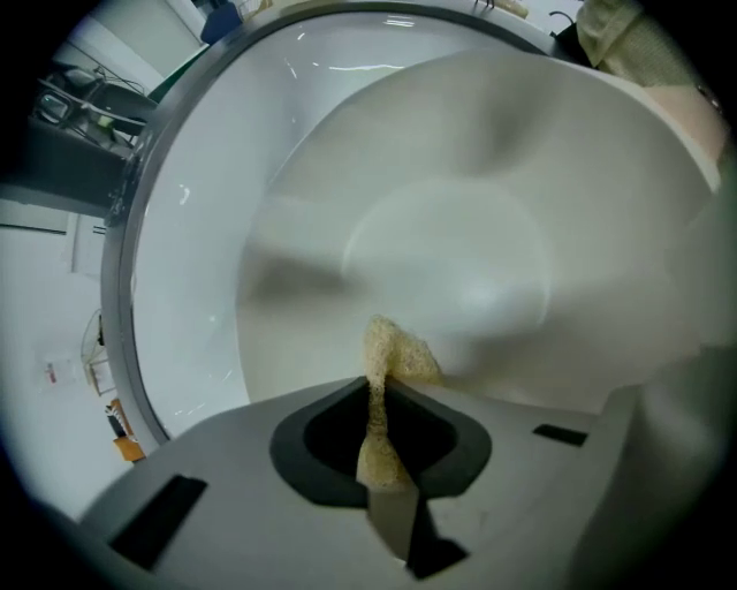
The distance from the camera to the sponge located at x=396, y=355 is twelve centimetres.
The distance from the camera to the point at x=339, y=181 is fifteen centimetres.
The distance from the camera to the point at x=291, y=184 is fifteen centimetres.
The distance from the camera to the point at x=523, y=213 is ten centimetres.
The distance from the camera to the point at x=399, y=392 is eight centimetres.
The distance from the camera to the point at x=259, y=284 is fourteen centimetres.
